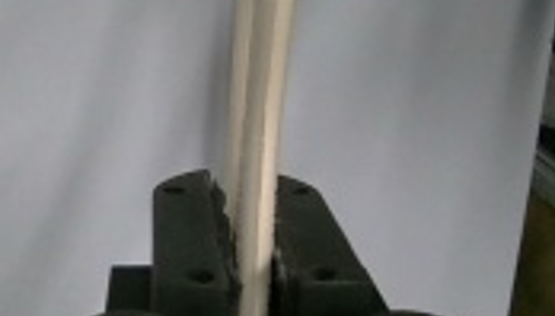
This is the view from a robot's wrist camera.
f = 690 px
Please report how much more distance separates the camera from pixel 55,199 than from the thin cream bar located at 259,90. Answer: About 6.4 cm.
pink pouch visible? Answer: no
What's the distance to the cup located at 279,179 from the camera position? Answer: This photo doesn't show any cup.
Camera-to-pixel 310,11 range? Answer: About 23.3 cm from the camera.
